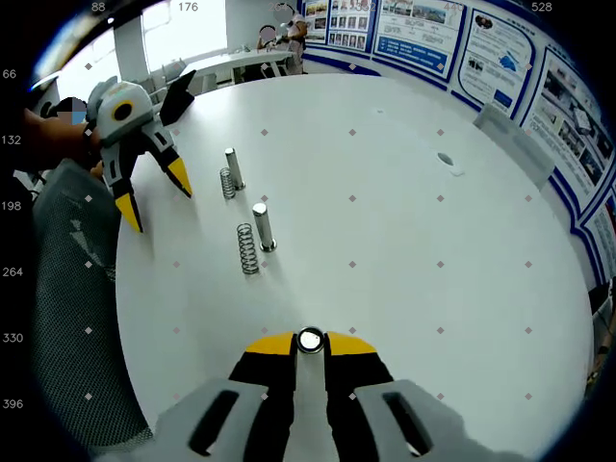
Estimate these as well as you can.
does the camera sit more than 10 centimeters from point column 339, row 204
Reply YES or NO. YES
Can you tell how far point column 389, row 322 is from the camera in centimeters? About 16.6 centimeters
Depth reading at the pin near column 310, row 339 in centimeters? About 10.6 centimeters
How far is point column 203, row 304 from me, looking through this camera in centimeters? About 16.6 centimeters
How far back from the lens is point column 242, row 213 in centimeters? About 22.6 centimeters
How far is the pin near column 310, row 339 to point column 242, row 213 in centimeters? About 16.9 centimeters
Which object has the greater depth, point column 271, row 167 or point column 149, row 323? Point column 271, row 167
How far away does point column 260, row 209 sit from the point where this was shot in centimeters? About 15.5 centimeters
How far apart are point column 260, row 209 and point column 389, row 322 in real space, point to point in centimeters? About 15.0 centimeters
